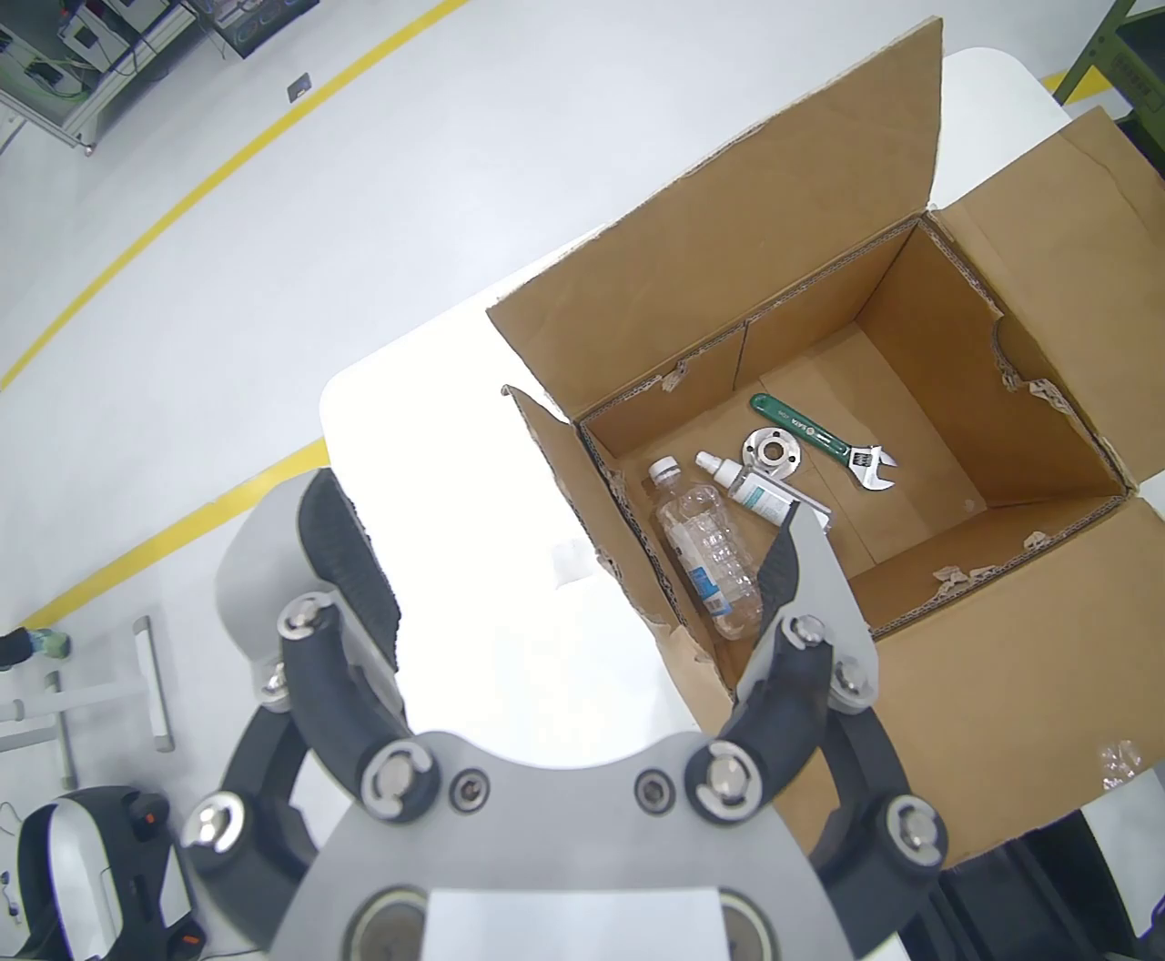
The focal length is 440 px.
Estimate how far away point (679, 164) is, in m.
1.180
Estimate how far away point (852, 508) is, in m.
0.425
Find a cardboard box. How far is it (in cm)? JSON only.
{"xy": [988, 338], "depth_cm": 30.3}
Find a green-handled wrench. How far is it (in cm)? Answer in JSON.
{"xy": [863, 461], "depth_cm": 42.6}
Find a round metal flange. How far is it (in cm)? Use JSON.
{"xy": [770, 451], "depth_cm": 44.9}
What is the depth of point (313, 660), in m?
0.076
